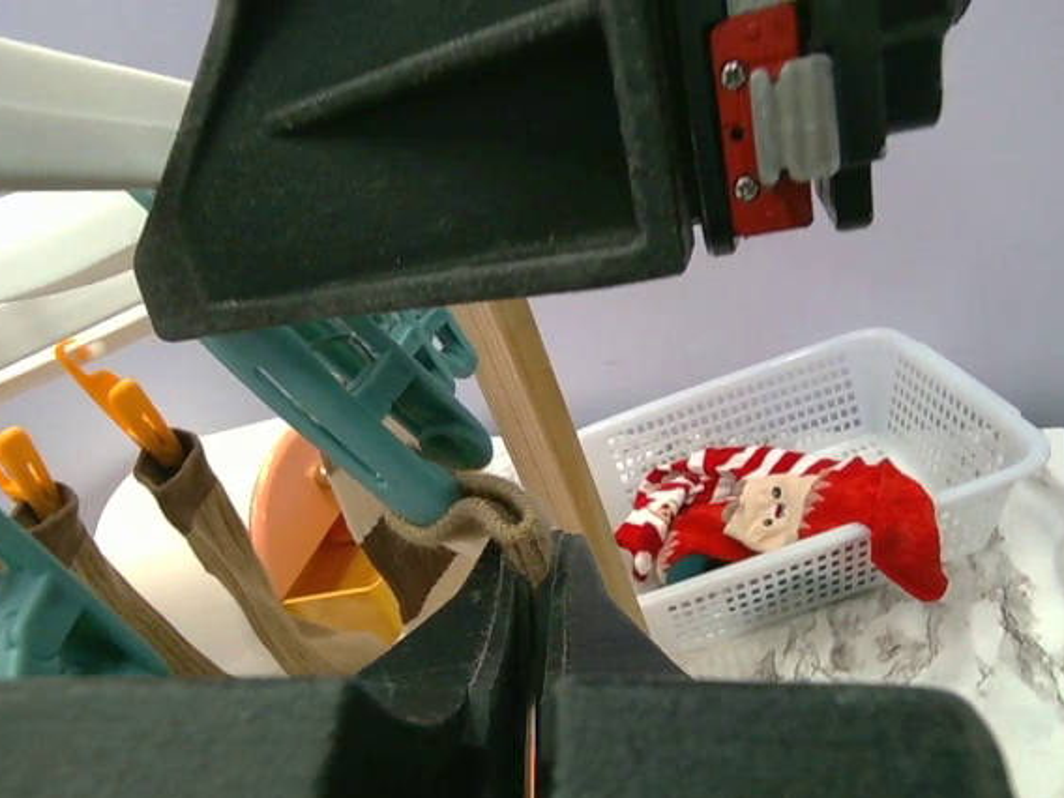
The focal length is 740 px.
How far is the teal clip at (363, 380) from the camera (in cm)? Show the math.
Actual size ≈ 2.3 cm
Endpoints: (311, 441), (396, 343)
Size in pixels = √((396 - 311)² + (441 - 343)²) = 130 px
Distance = focal length · actual size / size in pixels = 740 · 2.3 / 130 = 13.1 cm
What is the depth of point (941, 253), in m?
0.673
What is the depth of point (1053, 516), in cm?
59.6
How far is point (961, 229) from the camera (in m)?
0.653
